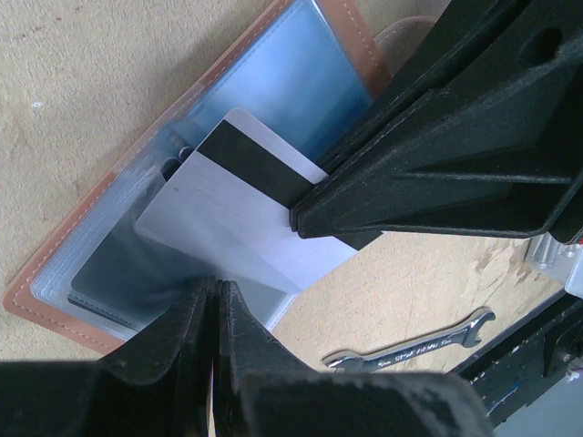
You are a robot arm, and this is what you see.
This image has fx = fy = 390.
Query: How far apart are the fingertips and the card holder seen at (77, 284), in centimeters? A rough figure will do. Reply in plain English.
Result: Measured at the fingertips, my distance to the card holder seen at (77, 284) is 5 cm.
